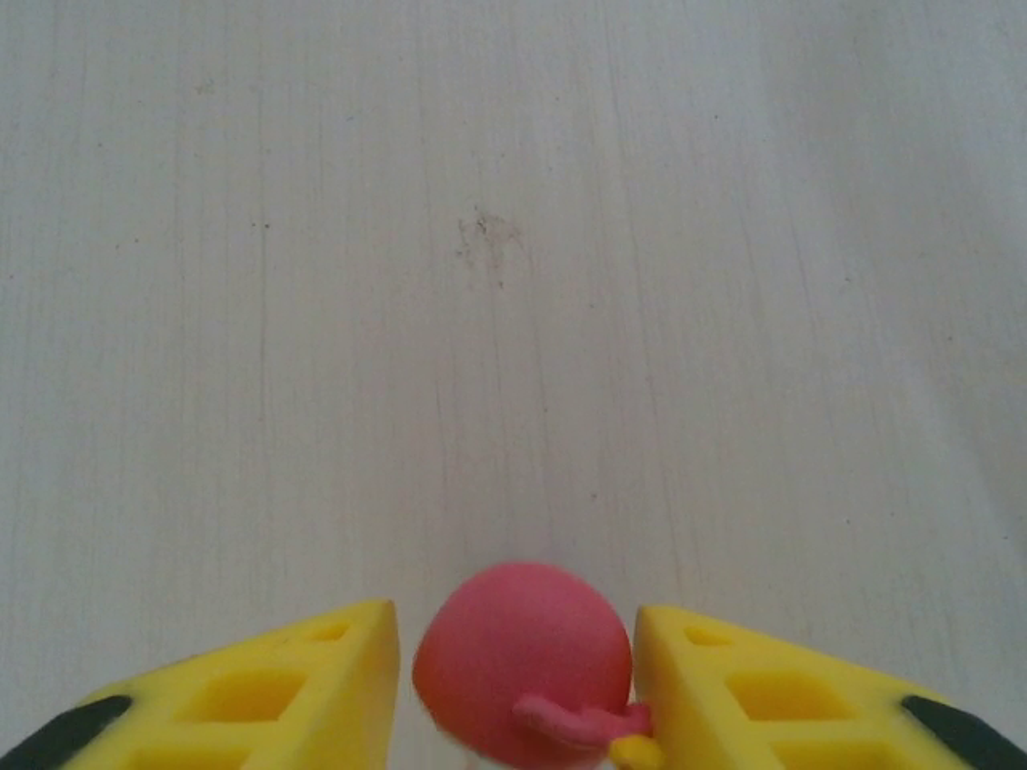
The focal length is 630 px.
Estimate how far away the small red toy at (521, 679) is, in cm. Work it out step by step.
Actual span ≈ 2.6 cm
Opposite edges: (444, 730), (618, 616)
Span in the image = sqrt((618 - 444)^2 + (730 - 616)^2) = 208 px
Depth = focal length * actual span / span in the image = 630 * 2.6 / 208 = 7.9 cm
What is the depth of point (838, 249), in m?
0.123
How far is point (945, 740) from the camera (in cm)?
5.7
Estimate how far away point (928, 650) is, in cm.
10.9
